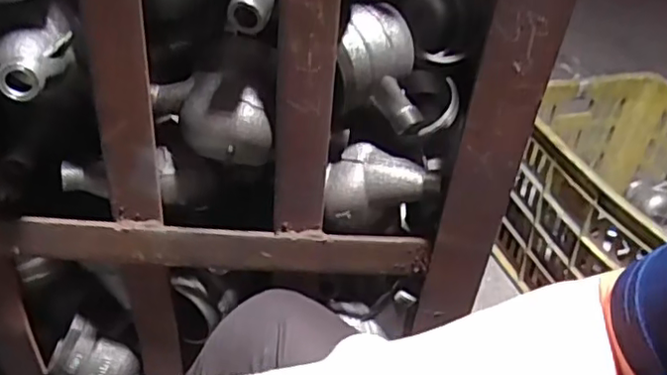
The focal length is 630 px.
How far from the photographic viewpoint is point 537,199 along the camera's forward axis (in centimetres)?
106.2

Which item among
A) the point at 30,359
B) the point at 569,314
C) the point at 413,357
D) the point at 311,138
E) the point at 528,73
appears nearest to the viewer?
the point at 413,357

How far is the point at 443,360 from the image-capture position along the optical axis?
29.4 centimetres

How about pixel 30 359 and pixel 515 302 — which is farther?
pixel 30 359

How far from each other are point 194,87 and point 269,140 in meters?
0.066

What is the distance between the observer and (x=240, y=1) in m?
0.394

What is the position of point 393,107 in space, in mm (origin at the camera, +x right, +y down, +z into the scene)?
(49, -63, 505)

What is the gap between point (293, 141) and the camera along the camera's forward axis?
47.3 cm

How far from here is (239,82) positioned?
45.7cm

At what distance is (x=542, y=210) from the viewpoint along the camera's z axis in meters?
1.058

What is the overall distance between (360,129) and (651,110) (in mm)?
920

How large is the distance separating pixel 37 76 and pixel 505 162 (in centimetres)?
32.4

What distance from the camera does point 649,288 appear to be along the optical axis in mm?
299

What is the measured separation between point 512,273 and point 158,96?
83.0 centimetres

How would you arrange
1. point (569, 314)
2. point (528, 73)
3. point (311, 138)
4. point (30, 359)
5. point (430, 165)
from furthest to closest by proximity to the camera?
1. point (30, 359)
2. point (430, 165)
3. point (311, 138)
4. point (528, 73)
5. point (569, 314)

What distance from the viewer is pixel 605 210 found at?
89.1 centimetres

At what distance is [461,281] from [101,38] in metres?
0.345

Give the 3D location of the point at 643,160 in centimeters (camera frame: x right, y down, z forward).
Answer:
(62.2, -5.4, 125.7)

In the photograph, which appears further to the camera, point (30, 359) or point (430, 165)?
point (30, 359)

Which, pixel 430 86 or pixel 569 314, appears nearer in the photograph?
pixel 569 314

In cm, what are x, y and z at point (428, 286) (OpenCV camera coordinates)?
(8.3, 8.6, 54.4)

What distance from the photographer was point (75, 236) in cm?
51.7

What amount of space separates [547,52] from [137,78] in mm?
276
